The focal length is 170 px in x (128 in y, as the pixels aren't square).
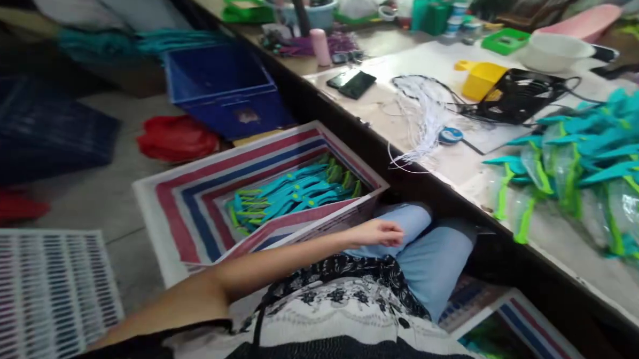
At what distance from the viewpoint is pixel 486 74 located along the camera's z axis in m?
0.391

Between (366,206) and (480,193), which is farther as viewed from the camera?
(366,206)

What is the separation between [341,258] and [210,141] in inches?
39.85

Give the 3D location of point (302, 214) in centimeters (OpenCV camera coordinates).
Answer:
(-6.4, 20.5, 81.0)

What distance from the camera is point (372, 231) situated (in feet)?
1.028

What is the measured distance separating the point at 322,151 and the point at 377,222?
0.875 metres

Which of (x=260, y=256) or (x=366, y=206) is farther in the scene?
(x=366, y=206)

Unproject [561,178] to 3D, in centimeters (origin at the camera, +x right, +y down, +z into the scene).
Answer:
(49.1, -0.3, 21.4)

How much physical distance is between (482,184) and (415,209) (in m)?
0.205

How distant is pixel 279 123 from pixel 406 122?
770 mm

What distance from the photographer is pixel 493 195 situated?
29.6cm

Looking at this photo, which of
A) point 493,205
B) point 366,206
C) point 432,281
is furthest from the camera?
point 366,206

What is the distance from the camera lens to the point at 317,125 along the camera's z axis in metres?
0.910

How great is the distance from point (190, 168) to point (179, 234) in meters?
0.343

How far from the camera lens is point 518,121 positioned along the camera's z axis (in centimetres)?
34.0

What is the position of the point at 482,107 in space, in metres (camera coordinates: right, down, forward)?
(0.483, -0.295, 0.389)

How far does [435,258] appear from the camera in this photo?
35.2 centimetres

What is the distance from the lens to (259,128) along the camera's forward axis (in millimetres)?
1076

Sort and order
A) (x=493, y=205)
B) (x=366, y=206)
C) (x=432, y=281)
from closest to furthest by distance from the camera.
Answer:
1. (x=493, y=205)
2. (x=432, y=281)
3. (x=366, y=206)

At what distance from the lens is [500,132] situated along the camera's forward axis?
14.27 inches

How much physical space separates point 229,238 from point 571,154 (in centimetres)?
138.3

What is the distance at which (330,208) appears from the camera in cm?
74.3

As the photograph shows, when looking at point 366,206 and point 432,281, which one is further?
point 366,206
